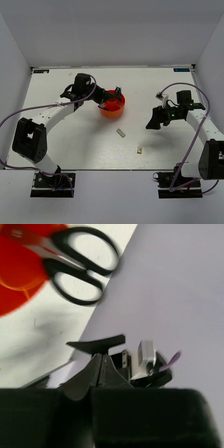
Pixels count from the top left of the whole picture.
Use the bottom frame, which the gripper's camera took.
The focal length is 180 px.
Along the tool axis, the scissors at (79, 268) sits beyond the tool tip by 77 millimetres.
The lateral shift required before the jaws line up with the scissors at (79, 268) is 22 millimetres to the left.
